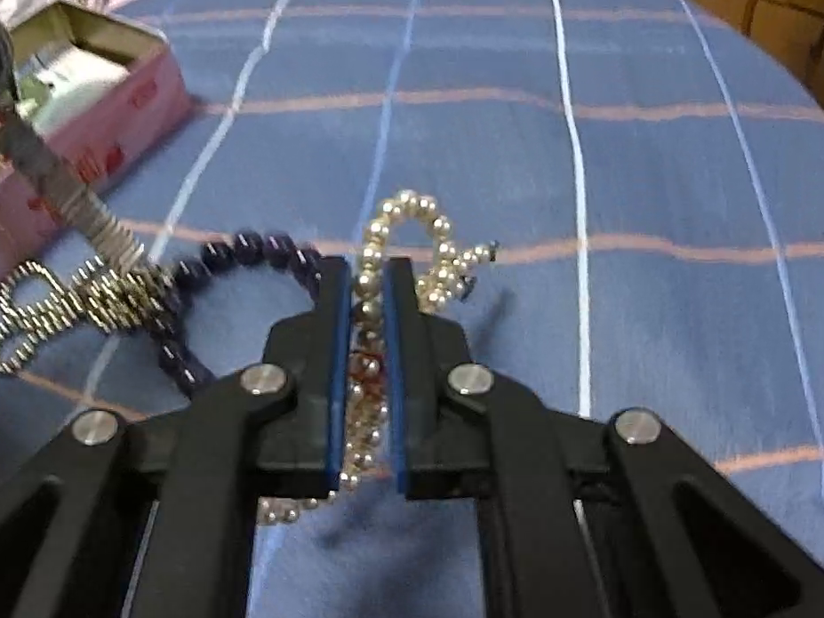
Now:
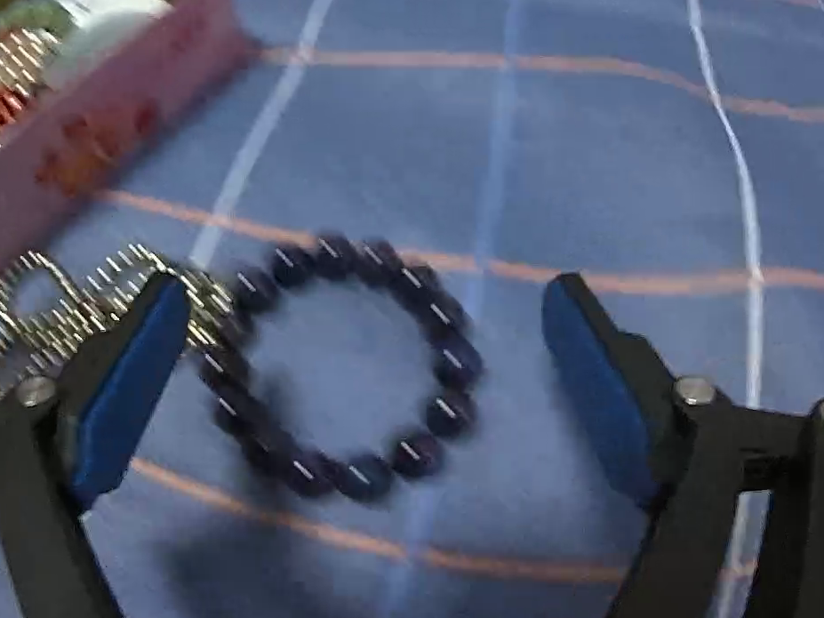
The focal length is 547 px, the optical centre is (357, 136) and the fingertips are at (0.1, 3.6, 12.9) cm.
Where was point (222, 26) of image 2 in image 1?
[171, 86]
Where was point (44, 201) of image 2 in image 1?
[36, 222]
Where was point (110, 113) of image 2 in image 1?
[85, 157]
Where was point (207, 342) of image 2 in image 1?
[158, 311]
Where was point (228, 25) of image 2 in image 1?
[175, 85]
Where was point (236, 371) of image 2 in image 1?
[178, 331]
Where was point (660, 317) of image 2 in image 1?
[502, 281]
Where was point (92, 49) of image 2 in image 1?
[67, 109]
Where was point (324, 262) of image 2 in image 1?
[240, 252]
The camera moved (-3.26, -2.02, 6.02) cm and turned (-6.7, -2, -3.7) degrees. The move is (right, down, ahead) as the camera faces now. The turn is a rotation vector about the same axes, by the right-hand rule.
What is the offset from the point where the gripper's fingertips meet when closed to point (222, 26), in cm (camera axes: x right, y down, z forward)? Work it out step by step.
In image 1: (171, 86)
Lens distortion: too large to triangulate
Estimated depth: about 23.0 cm
Right of the camera: about -5.9 cm
Down from the camera: about -4.8 cm
Offset = (right, down, depth) - fingertips = (-5.9, -4.8, 23.0) - (0.1, 3.6, 12.9) = (-6.0, -8.4, 10.1) cm
Would closing now pinch that exact spot? no
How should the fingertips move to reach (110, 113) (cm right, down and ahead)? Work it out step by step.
In image 1: (85, 157)
Lens distortion: noticeable, but triangulation still works here
With the camera's turn undone = (85, 157) rotated by (6.7, 2, 3.7) degrees = (109, 76)
Shift in y = 76 - 113 = -37 px
Pixels from centre = 76 - 136 = -60 px
Depth = (focal length * move down - pixels from centre * move ahead) / shift = (547 * (-2.02) - (-60) * 6.02) / (-37) = (-1104.94 - (-361.2)) / (-37) = -743.74 / (-37) = 20.1 cm
Right of the camera: about -9.8 cm
Down from the camera: about -0.9 cm
Offset = (right, down, depth) - fingertips = (-9.8, -0.9, 20.1) - (0.1, 3.6, 12.9) = (-9.9, -4.5, 7.2) cm
Would closing now pinch that exact spot? no
